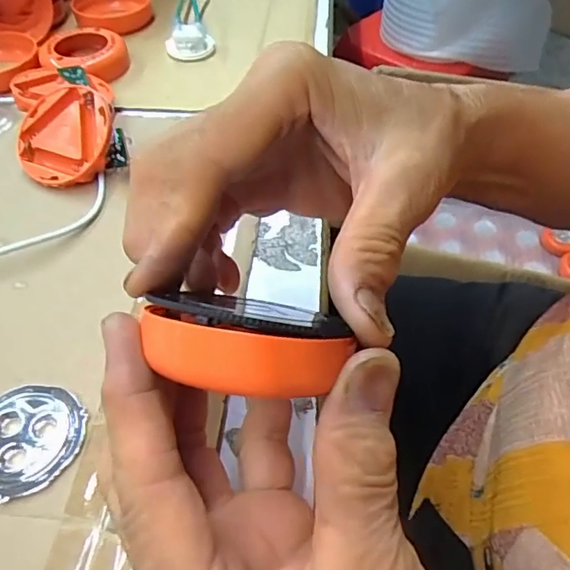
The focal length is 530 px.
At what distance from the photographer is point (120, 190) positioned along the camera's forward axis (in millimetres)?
319

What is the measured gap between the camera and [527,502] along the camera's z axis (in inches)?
9.25

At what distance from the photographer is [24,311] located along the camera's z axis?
27.0cm

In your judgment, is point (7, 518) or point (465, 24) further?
point (465, 24)

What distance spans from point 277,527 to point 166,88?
0.329m

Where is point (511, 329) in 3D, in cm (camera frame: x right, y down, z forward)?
(16.9, 3.3, 39.9)

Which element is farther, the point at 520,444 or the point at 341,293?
the point at 520,444

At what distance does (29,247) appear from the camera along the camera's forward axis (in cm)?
28.5

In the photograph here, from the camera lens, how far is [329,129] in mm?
180

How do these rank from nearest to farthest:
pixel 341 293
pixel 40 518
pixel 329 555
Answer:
pixel 329 555, pixel 341 293, pixel 40 518

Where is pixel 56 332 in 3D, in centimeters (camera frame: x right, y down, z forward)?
(-11.3, 2.4, 26.0)

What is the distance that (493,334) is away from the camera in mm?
402

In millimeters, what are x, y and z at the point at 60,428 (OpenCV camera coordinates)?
(-95, 61, 224)

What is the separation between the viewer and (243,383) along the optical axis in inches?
5.43

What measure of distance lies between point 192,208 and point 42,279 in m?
0.156

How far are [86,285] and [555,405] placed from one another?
0.775ft

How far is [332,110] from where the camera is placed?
178 mm

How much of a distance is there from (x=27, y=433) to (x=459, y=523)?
23.1 centimetres

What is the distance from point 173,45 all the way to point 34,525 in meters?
0.358

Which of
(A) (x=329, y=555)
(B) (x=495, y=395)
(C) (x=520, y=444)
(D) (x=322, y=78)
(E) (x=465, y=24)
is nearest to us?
(A) (x=329, y=555)

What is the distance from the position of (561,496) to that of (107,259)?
0.789 feet

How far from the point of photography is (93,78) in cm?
38.1

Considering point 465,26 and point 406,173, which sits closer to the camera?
point 406,173
